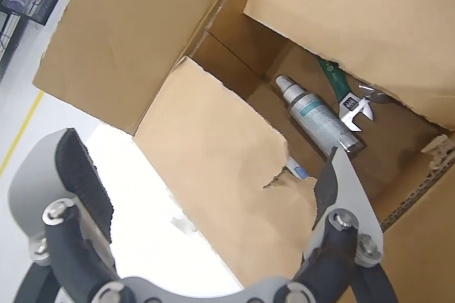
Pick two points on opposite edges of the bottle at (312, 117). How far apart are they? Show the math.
Actual size ≈ 4.0 cm
Edge pixels: (302, 128), (326, 105)
Size in pixels = sqrt((326 - 302)^2 + (128 - 105)^2) = 33 px
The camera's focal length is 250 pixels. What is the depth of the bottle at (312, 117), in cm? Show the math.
Depth = focal length * actual size / size in pixels = 250 * 4.0 / 33 = 30.3 cm
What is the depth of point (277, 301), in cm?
5.7
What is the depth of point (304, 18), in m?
0.231
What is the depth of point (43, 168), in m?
0.085
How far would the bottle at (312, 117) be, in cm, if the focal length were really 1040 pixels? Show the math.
Depth = focal length * actual size / size in pixels = 1040 * 4.0 / 33 = 126.1 cm
